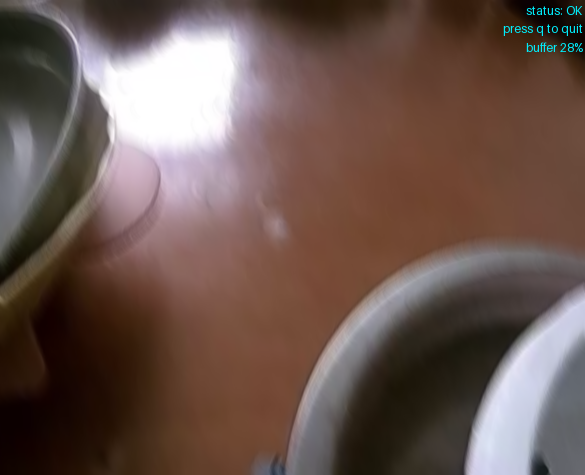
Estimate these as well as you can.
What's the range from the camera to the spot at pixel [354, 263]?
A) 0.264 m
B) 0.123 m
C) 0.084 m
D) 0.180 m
D
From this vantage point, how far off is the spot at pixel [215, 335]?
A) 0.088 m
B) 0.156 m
B
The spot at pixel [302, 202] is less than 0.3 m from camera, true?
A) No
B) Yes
B
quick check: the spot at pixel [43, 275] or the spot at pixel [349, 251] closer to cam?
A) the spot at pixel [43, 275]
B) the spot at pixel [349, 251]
A
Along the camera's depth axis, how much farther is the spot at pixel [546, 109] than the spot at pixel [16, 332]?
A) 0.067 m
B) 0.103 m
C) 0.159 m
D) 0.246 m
C
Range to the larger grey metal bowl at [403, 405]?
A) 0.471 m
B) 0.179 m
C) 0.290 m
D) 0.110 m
D
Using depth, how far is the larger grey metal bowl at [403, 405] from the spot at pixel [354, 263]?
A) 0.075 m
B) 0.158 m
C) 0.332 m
A
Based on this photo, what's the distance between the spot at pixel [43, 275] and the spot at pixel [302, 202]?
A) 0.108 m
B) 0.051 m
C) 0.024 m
A
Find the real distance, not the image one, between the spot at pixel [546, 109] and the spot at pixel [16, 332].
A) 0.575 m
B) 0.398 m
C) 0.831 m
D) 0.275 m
D
